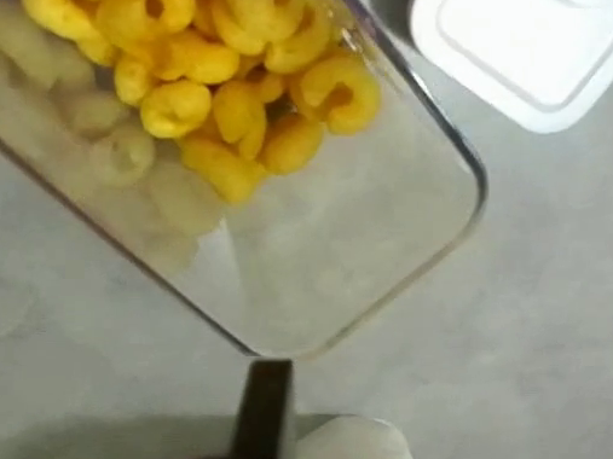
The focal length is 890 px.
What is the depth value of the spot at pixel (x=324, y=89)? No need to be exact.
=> 38 cm.
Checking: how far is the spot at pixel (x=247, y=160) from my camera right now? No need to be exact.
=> 39 cm.
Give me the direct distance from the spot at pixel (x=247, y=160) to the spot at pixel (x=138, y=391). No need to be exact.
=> 17 cm.
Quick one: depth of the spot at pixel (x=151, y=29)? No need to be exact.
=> 36 cm.
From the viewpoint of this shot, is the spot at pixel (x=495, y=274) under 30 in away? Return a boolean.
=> True
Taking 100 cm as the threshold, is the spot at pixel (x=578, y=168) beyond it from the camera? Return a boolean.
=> False
